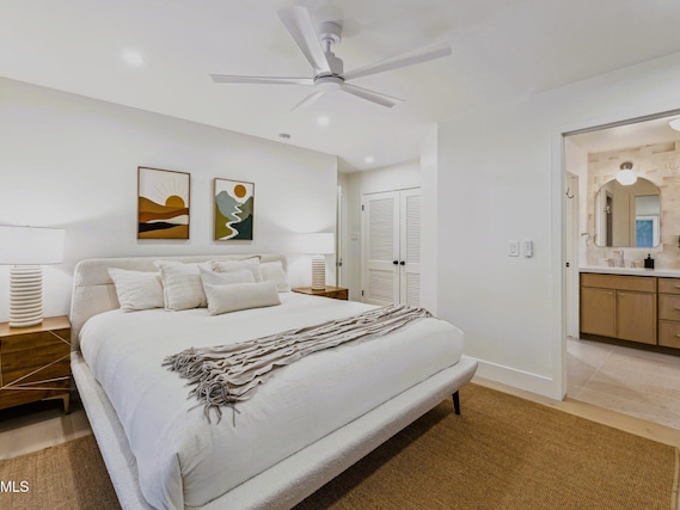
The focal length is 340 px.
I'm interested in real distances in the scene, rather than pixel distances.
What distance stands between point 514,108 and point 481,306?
1782 millimetres

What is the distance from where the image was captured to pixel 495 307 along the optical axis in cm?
314

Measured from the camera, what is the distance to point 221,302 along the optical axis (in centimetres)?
254

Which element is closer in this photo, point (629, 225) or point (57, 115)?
point (57, 115)

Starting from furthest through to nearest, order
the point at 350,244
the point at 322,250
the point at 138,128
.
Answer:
the point at 350,244, the point at 322,250, the point at 138,128

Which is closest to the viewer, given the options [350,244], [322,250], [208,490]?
[208,490]

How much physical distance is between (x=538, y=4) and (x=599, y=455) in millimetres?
2511

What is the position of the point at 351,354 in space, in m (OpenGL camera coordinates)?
(0.06, -0.49, -1.68)

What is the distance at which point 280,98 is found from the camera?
284 cm

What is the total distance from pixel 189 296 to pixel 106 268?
73 centimetres

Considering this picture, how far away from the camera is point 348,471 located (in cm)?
182

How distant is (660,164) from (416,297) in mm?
3261

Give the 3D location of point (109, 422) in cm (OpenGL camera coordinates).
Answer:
(-110, -80, -156)

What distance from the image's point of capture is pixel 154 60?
2.22m

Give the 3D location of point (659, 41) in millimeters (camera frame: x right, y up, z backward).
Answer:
(1944, 1307, -2156)

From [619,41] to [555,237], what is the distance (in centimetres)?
132

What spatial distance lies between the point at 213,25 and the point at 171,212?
6.11 feet

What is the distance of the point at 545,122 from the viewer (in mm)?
2833

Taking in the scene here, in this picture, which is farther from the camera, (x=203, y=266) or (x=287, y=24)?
(x=203, y=266)

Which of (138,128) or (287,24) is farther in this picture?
(138,128)

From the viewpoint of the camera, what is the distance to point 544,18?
6.23 feet

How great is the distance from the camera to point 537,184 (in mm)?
2870

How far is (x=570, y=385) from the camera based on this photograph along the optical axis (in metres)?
3.07
